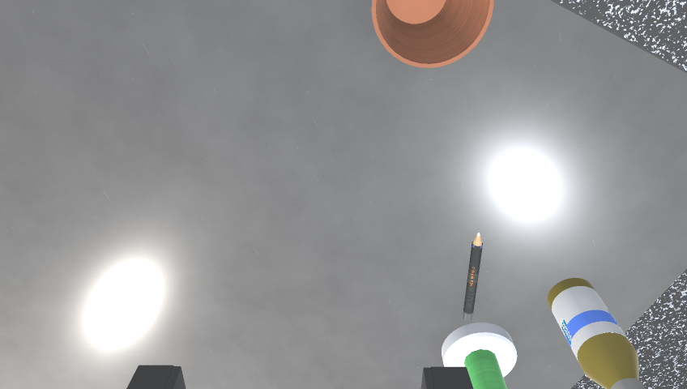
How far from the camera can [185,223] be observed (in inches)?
21.84

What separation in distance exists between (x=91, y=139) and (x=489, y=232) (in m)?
0.427

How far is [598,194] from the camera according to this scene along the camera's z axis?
0.535 metres

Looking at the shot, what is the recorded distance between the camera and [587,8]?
1.021 metres

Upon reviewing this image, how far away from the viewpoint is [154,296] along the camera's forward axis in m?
0.603

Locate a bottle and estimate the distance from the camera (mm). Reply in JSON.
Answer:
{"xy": [595, 335], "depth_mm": 511}

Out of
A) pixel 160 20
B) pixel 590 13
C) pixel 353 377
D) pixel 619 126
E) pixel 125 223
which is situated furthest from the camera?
pixel 590 13

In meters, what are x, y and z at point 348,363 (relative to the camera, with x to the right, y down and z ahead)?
(0.007, 0.218, 0.654)

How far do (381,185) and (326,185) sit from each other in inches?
2.28

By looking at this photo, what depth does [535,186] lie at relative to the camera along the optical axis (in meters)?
0.531

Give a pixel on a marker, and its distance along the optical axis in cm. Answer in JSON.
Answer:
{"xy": [472, 278], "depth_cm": 57.3}

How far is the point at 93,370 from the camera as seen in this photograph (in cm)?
66.3

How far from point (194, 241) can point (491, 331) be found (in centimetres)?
36.3

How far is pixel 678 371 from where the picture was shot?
150.1 centimetres

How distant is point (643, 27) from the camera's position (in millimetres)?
1039

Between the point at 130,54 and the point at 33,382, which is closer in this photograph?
the point at 130,54

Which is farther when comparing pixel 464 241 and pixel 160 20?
pixel 464 241

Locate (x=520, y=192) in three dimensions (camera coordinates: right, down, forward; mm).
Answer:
(187, -2, 534)

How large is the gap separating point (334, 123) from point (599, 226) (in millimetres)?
311
